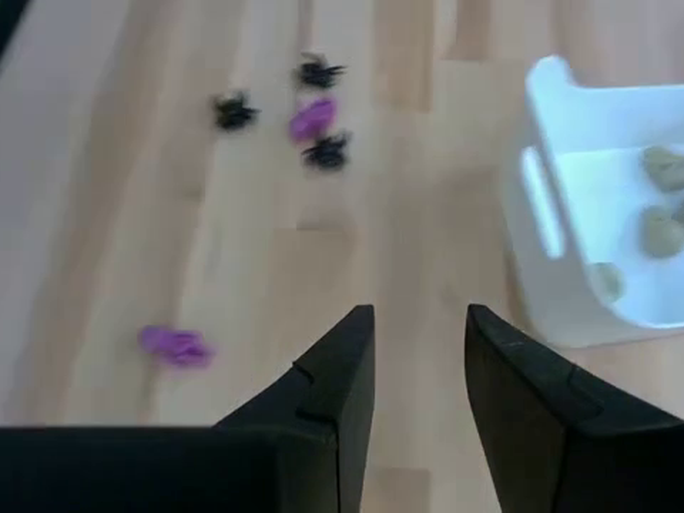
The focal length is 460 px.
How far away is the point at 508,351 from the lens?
79 millimetres

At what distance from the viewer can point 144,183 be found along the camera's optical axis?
0.28 meters

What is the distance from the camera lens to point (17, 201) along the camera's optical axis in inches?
10.66

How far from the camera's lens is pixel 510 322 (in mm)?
248

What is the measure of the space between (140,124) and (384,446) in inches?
9.19

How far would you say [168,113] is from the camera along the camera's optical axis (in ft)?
0.97

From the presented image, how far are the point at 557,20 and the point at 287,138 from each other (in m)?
0.23

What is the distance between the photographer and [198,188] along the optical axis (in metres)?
0.28

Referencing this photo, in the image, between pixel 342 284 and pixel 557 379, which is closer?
pixel 557 379

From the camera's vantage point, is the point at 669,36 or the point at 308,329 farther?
the point at 669,36

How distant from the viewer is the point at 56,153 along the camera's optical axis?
0.929ft

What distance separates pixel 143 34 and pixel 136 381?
8.92 inches

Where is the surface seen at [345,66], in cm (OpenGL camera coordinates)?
(0.3, 12.9, -31.3)

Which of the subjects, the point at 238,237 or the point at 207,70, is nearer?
the point at 238,237

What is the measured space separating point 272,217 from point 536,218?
0.14m

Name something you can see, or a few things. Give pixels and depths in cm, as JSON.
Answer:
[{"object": "worktop", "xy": [101, 214], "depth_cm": 26.9}]

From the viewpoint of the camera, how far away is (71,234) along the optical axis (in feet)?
0.87

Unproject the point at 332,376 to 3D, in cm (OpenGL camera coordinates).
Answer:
(-0.1, -1.8, -7.1)
